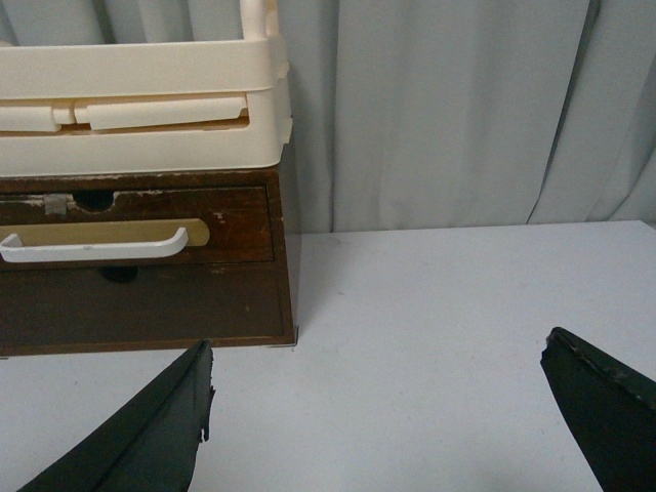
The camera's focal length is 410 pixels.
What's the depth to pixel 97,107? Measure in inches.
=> Around 12.9 inches.
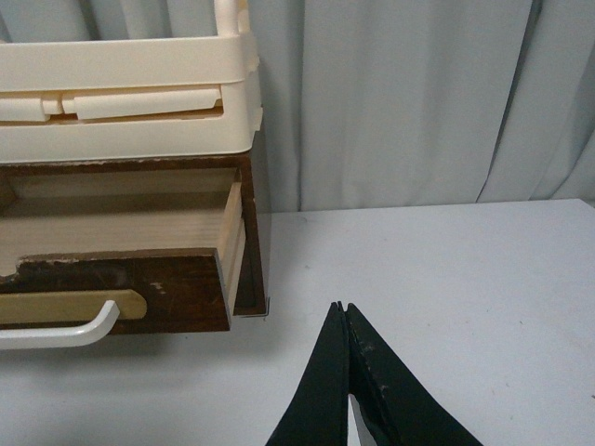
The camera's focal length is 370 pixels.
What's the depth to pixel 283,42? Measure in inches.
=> Around 21.1 inches.
